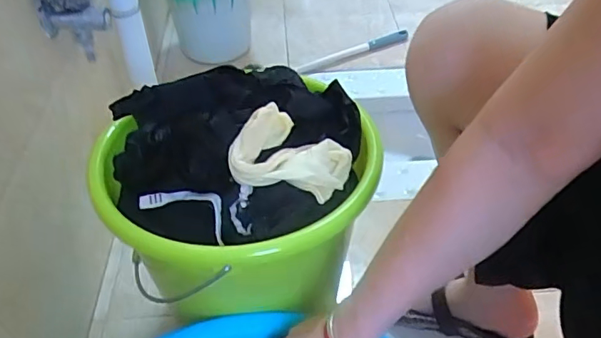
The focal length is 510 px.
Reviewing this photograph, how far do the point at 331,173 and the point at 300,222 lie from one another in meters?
0.059

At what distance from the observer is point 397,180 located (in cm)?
97.3

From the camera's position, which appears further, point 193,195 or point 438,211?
point 193,195

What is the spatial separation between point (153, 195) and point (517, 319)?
0.492 metres

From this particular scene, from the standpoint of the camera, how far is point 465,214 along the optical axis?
37.3cm

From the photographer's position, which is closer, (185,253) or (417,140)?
(185,253)

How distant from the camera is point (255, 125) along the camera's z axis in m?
0.509

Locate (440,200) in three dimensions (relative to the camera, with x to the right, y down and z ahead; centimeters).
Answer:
(10.7, 2.4, 39.2)

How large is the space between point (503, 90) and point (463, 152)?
0.173 feet

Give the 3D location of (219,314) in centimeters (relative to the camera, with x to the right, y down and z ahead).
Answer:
(-8.9, 16.0, 56.4)

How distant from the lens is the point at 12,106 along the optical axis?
22.36 inches

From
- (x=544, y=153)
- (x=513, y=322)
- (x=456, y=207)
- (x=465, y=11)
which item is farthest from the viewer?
(x=513, y=322)

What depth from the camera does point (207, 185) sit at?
0.534 meters

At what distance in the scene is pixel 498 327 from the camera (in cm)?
68.6

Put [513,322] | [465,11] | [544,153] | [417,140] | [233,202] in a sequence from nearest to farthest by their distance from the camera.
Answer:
[544,153]
[465,11]
[233,202]
[513,322]
[417,140]

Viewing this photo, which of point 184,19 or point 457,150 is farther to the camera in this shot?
point 184,19

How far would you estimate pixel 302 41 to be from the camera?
1.407 meters

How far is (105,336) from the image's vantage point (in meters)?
0.744

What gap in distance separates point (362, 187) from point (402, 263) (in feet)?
0.458

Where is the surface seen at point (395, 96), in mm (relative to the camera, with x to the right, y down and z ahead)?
(216, -166, 1175)

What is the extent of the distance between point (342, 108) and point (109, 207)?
28.3 centimetres

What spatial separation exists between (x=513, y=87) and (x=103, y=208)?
384mm

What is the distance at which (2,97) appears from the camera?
552 millimetres
